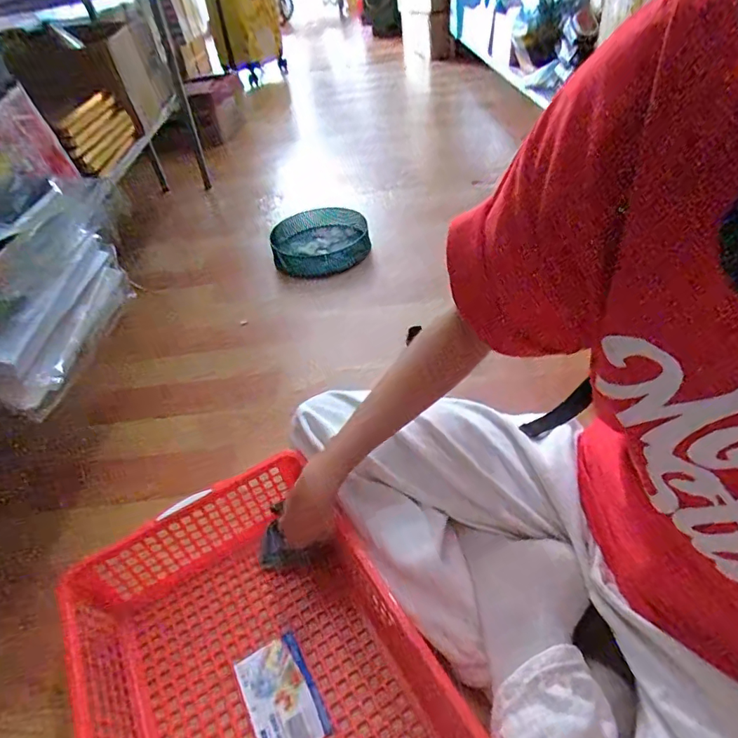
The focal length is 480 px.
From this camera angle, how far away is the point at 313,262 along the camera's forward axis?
1.083m

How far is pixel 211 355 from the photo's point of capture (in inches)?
35.29

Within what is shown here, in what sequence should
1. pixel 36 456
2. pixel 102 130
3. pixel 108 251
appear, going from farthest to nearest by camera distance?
pixel 102 130, pixel 108 251, pixel 36 456

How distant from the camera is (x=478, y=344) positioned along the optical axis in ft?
1.624

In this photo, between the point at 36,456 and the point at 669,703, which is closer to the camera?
the point at 669,703

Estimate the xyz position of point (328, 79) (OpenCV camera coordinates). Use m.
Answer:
(-0.200, -1.432, 2.372)

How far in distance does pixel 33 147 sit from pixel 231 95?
135.4cm

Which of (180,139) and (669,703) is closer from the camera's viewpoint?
(669,703)

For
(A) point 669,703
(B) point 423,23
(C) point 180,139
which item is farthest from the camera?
(B) point 423,23

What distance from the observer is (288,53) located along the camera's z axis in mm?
2334

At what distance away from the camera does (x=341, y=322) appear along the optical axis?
921mm

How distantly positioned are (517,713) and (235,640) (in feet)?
1.051

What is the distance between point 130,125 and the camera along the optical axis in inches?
42.54

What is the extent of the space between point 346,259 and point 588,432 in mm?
715

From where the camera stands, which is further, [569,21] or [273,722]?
[569,21]

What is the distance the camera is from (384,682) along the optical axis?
0.496m

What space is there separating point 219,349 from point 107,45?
704 mm

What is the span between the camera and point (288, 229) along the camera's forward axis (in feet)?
3.748

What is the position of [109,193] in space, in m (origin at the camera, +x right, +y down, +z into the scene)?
(-0.522, -0.354, 0.965)

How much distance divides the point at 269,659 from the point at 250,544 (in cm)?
14.2

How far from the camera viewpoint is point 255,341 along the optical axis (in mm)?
936

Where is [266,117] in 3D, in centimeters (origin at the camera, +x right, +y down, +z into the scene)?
(-51.5, -126.1, 240.3)

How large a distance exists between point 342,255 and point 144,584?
763mm
